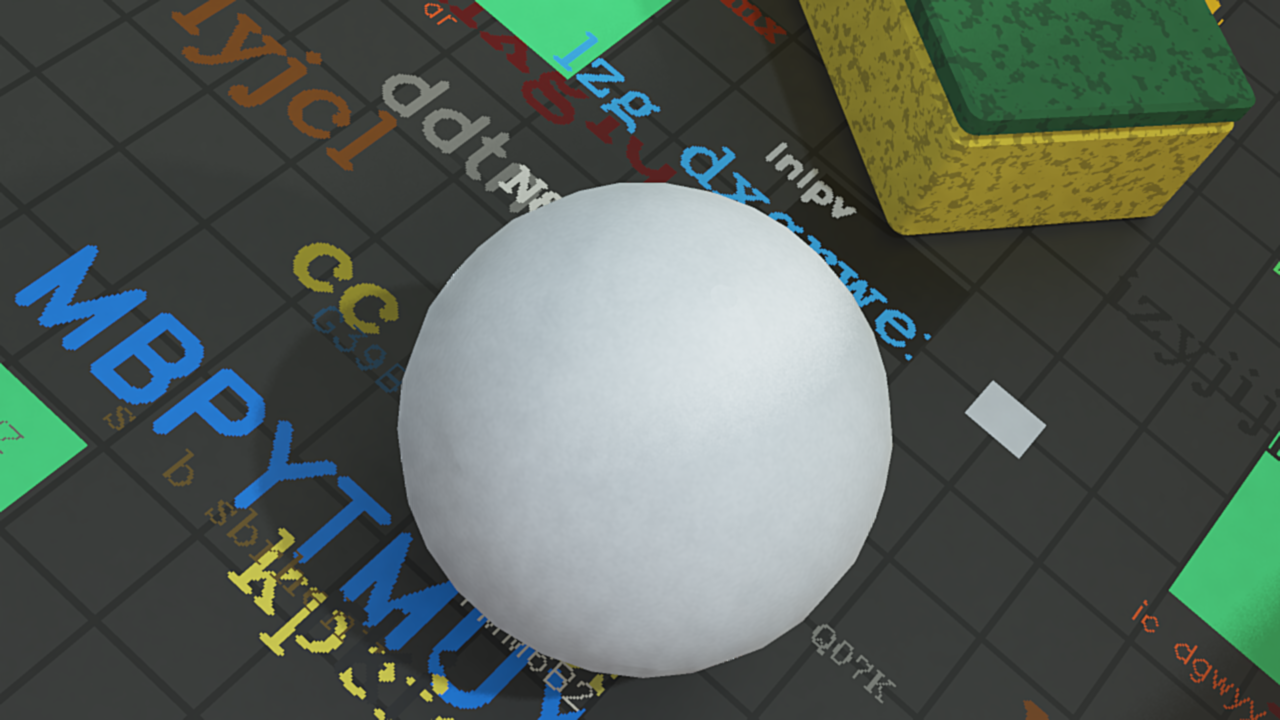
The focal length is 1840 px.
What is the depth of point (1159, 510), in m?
0.313
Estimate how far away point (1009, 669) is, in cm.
28.8
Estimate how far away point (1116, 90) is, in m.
0.311
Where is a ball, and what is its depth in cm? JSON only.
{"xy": [645, 429], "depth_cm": 21.8}
